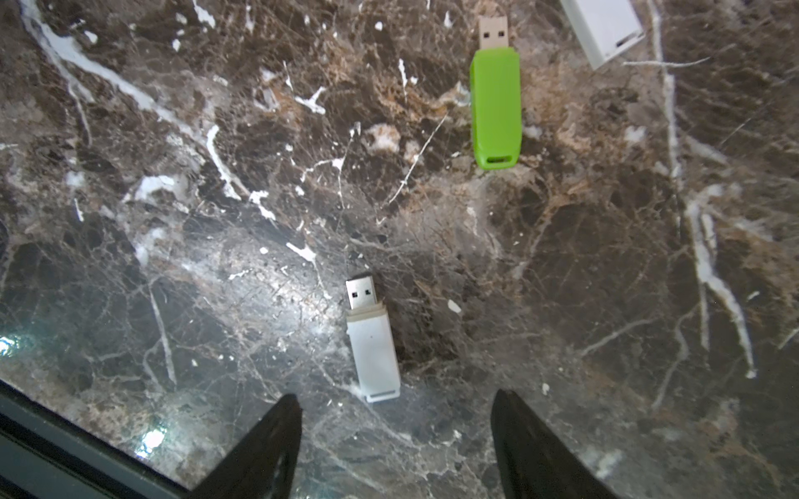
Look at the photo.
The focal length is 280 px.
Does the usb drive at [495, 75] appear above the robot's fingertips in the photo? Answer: Yes.
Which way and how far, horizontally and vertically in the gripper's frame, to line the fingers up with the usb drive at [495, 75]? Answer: Go 3.8 cm to the right and 9.6 cm up.
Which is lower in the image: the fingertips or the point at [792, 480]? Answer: The point at [792, 480] is lower in the image.
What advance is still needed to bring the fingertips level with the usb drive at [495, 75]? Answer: 6.8 cm forward.
